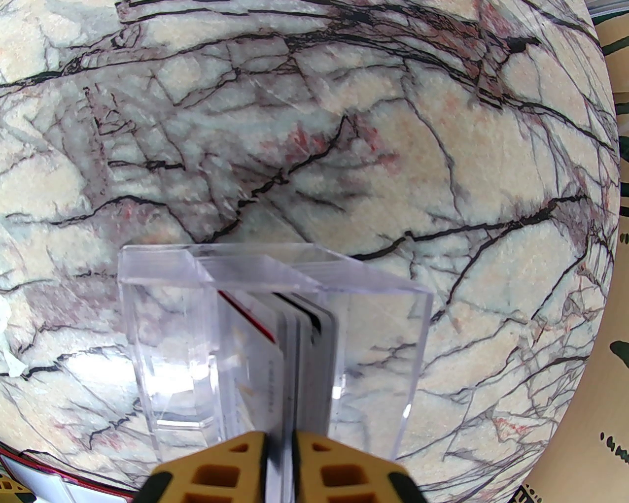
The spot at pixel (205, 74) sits 12.8 centimeters from the camera.
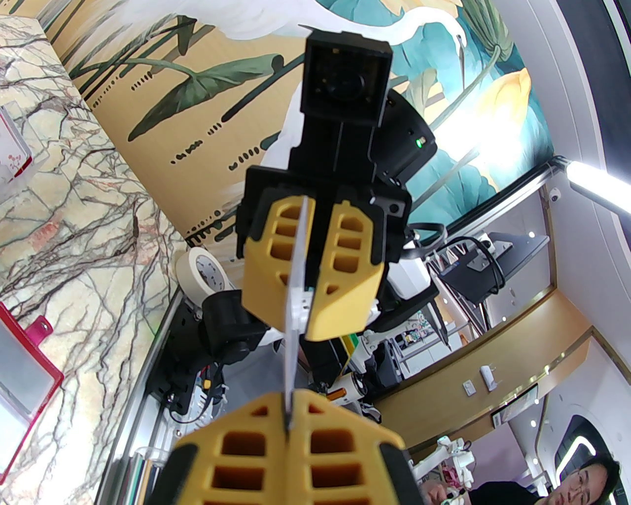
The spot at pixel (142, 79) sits 57.5 centimeters from the camera.
